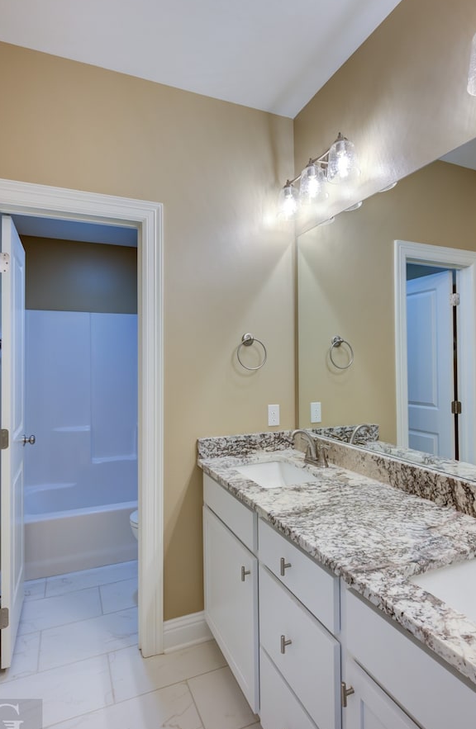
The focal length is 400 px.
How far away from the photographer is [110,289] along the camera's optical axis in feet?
11.1

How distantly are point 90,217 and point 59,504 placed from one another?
2415 mm

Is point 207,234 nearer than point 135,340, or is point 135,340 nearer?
point 207,234

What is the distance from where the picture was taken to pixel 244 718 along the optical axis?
1.52 meters

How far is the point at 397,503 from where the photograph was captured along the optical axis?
1.33 metres

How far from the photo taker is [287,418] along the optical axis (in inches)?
84.3

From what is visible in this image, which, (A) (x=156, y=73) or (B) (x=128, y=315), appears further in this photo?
(B) (x=128, y=315)

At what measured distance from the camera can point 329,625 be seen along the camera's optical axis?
0.96m

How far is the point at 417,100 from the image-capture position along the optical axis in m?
1.39

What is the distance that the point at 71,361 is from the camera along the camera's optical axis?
3.33m

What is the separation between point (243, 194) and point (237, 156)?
7.7 inches

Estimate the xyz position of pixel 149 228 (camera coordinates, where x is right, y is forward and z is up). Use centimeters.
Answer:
(-41, 182, 63)

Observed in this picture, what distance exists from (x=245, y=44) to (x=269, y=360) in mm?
1397

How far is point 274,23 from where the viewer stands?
1536 mm

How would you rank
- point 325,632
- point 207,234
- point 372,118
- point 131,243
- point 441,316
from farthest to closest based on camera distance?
point 131,243 → point 207,234 → point 372,118 → point 441,316 → point 325,632

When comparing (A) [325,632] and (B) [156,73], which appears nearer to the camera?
(A) [325,632]

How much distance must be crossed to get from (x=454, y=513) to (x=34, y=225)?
301 cm

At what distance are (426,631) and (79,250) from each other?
329cm

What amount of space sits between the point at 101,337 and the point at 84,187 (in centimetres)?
185

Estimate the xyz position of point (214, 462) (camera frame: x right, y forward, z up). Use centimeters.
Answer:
(-11, 186, -45)

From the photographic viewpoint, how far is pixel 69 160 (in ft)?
5.56

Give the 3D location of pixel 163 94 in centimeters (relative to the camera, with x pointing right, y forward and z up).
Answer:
(-35, 186, 128)

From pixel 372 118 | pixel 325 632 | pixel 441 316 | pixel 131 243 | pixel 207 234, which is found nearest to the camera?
pixel 325 632
